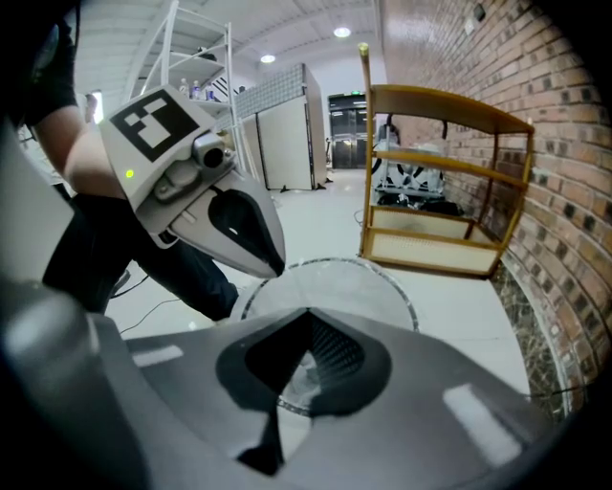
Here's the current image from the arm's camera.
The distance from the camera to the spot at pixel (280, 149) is 194.0 cm.
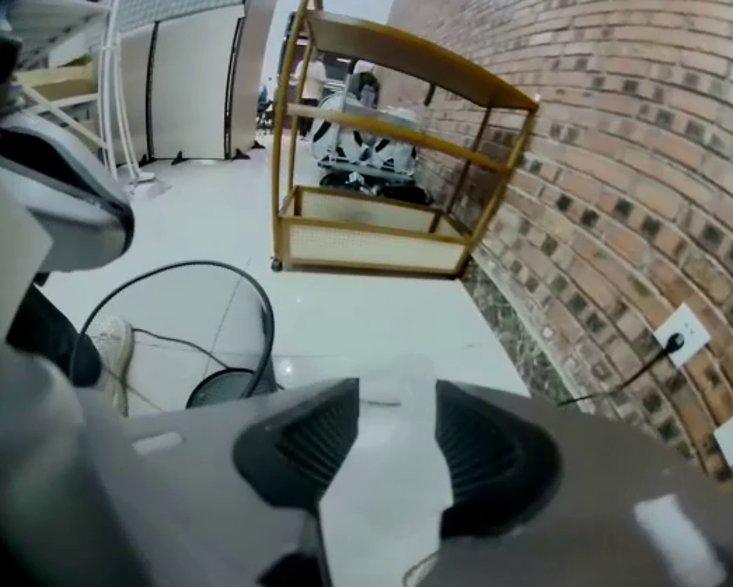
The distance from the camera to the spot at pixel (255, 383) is 16.0 cm.
